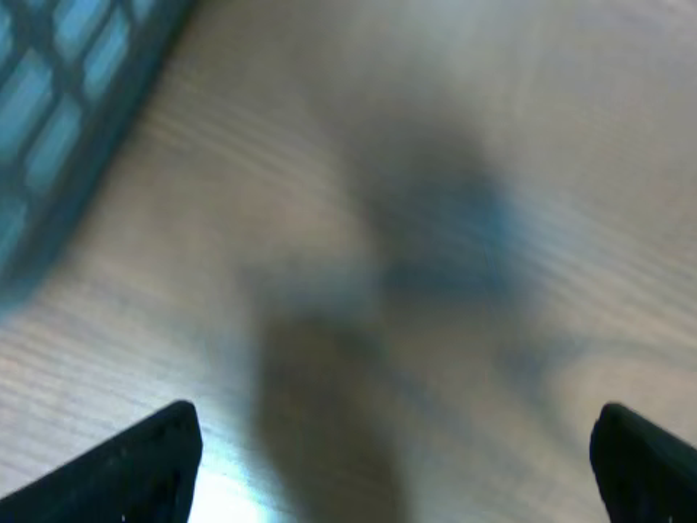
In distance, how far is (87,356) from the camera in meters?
0.19

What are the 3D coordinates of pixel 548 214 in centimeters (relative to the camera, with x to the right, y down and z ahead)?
(9.5, -2.2, 21.5)

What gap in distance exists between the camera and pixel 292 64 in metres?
0.22

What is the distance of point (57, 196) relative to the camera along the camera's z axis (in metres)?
0.18

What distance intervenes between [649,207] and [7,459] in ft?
0.95

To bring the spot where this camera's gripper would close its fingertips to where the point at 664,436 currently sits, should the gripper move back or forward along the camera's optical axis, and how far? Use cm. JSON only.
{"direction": "back", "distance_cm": 2.2}

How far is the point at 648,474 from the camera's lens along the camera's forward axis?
0.07 m

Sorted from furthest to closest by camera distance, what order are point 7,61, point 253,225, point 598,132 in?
point 598,132
point 253,225
point 7,61

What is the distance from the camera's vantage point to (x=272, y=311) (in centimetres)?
19.6

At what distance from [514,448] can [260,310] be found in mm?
119

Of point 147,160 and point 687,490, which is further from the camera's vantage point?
point 147,160

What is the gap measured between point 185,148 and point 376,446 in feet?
0.49

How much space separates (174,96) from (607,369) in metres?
0.23

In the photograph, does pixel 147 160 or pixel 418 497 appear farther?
pixel 147 160

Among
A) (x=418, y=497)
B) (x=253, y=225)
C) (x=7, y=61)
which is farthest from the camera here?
(x=253, y=225)

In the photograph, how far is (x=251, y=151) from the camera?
0.21 m

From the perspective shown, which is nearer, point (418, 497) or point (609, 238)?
point (418, 497)

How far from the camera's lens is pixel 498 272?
207mm

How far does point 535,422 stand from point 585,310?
0.06 m

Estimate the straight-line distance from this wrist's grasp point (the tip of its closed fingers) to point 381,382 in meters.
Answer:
0.10

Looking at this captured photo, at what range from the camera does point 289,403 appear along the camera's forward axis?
18.8 centimetres

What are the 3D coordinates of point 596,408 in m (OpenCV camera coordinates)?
(0.108, 0.064, 0.195)

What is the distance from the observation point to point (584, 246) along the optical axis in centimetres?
21.3

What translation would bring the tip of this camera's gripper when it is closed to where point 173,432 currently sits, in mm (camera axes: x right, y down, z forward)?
(-41, -1, -1)

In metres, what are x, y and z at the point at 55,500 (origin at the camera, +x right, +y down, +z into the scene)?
(-0.038, 0.031, 0.064)

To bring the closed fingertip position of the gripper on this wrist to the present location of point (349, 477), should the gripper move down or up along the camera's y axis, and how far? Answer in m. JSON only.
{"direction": "down", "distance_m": 0.050}

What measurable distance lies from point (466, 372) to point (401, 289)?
1.75 inches
